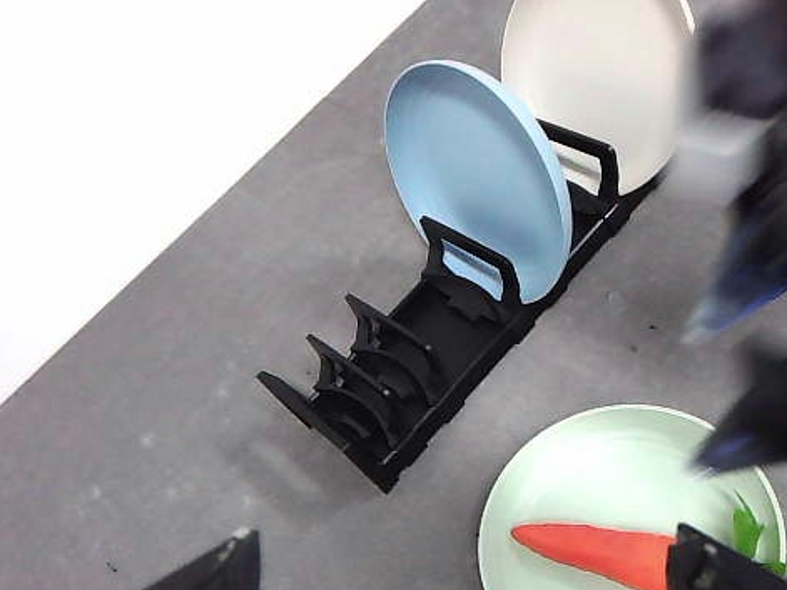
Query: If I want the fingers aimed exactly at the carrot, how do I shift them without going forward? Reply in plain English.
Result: Approximately 10.8 cm right and 20.0 cm down.
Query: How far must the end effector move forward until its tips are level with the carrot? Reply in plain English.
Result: The carrot is 31.6 cm ahead.
